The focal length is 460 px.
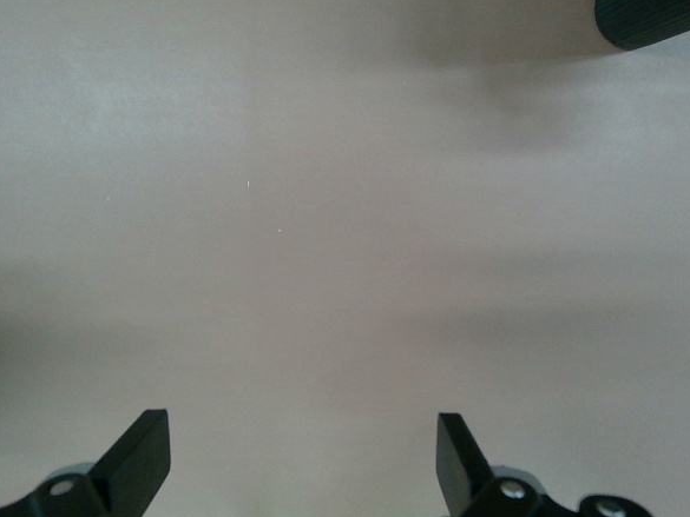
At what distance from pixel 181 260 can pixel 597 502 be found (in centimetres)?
54.0

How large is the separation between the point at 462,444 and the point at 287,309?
47.3 centimetres

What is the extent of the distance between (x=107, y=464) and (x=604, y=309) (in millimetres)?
624

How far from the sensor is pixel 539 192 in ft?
1.841

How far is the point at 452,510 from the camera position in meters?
0.131

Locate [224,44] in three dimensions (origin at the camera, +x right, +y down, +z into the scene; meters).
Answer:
(-0.137, -0.245, 0.516)

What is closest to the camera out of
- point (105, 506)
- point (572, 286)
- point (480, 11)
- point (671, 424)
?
point (105, 506)

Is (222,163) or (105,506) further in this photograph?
(222,163)

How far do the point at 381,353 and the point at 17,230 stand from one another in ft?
1.595

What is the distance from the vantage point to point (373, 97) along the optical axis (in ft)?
1.748

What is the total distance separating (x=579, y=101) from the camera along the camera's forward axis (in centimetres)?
53.9

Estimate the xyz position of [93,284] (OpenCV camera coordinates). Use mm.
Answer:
(-321, 33, 574)

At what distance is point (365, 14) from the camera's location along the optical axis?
513 millimetres

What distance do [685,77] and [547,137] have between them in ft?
0.559

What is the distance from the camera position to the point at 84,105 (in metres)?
0.527

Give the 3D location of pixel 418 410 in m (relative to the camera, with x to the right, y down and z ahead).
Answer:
(0.099, 0.207, 0.622)

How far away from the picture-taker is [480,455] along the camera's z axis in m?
0.120

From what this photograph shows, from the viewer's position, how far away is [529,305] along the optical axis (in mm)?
592

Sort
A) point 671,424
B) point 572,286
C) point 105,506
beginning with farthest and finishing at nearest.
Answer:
point 671,424 → point 572,286 → point 105,506

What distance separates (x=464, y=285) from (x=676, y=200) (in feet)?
0.920

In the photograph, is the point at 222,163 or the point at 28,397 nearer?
the point at 222,163

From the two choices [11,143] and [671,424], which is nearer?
[11,143]

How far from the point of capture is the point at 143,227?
0.560 metres
